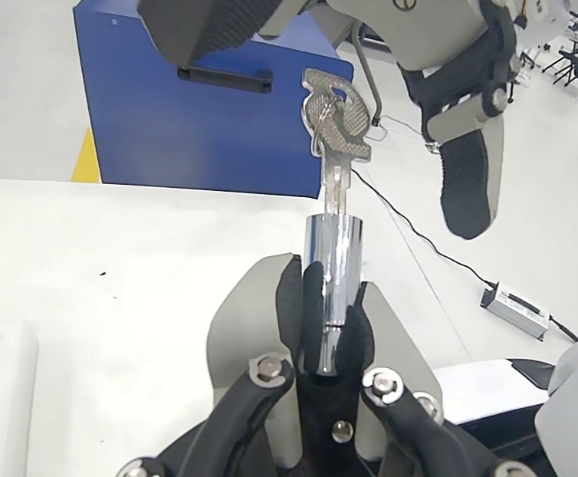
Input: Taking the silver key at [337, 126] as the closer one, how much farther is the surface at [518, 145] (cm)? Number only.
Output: 288.8
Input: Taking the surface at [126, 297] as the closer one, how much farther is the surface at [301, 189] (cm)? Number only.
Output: 30.0
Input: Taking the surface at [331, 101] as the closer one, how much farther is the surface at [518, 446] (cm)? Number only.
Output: 50.3
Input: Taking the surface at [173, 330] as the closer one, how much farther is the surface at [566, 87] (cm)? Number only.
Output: 455.5
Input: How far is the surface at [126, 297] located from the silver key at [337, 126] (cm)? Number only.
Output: 40.0
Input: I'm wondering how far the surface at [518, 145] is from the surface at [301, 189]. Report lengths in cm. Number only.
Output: 305.4
